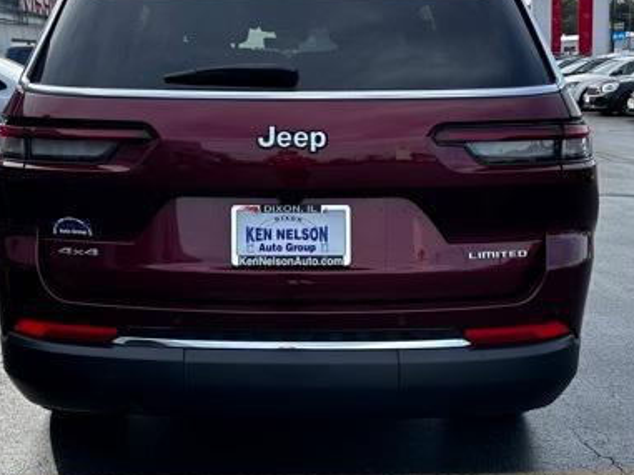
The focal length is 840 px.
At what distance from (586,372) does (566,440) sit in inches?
32.4

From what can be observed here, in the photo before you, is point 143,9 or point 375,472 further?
point 375,472

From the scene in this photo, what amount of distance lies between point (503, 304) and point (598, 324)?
272 cm

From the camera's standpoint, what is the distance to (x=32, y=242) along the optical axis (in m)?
2.53

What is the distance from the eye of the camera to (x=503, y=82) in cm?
258

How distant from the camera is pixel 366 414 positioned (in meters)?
2.59

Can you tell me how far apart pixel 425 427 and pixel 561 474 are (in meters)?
0.61

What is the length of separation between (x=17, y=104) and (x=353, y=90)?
1056 mm

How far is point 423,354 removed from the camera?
2.53 m

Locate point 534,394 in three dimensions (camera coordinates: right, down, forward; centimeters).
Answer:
(68, 49, 266)

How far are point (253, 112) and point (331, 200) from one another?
345 mm

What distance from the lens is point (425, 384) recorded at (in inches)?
99.9

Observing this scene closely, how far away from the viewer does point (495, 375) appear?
2.57 m

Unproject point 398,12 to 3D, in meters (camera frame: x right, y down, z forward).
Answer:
(0.26, -0.72, 2.69)

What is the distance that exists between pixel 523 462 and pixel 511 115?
1516 mm

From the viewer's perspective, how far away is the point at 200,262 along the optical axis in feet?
8.07

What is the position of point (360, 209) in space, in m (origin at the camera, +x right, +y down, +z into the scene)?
(0.13, -0.08, 2.47)

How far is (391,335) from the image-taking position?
100 inches

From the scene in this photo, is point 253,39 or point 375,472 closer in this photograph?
point 253,39

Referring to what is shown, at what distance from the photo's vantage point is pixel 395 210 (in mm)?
2494

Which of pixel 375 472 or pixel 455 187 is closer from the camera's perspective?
pixel 455 187
